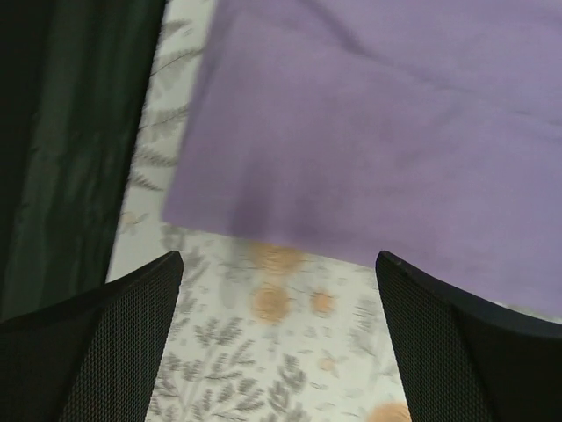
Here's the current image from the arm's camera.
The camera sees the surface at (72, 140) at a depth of 23.1 cm.
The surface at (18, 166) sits 23.1 cm from the camera.
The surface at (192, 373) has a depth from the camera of 25.5 cm.
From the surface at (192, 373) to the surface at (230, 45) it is 23.4 cm.
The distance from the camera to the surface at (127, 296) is 9.8 cm.
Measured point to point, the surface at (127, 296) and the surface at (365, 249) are 18.5 cm apart.
